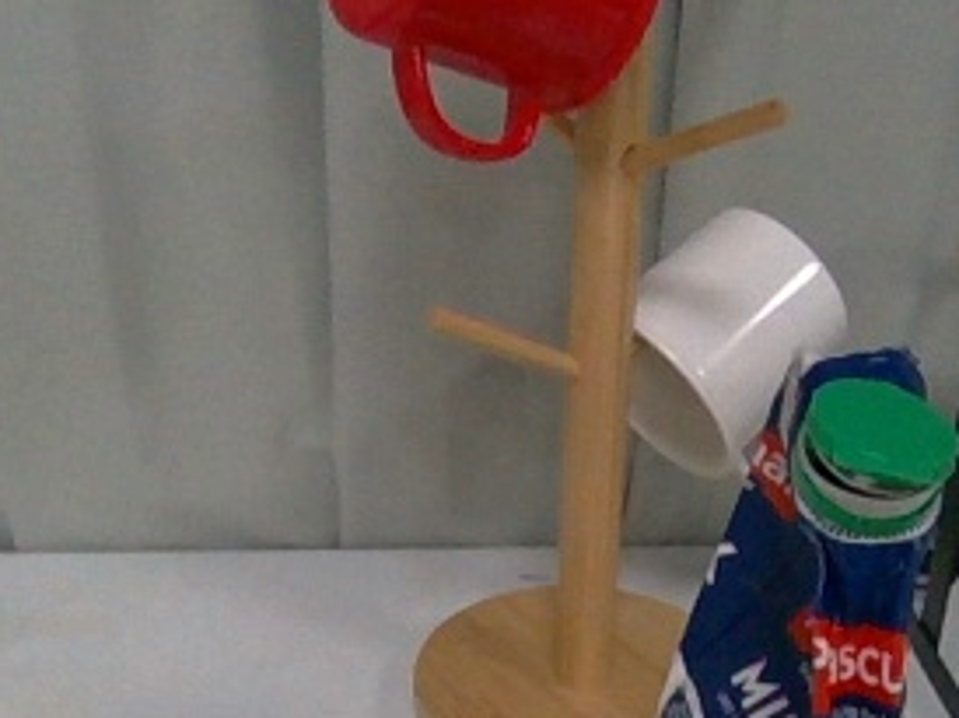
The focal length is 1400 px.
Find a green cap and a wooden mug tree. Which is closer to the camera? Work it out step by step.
Green cap: pixel (876, 450), depth: about 26.6 cm
Wooden mug tree: pixel (544, 677), depth: about 51.4 cm
Comparison: 26.6 < 51.4
Answer: green cap
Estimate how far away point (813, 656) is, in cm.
27.9
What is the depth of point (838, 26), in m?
0.472
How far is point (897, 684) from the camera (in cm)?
27.7
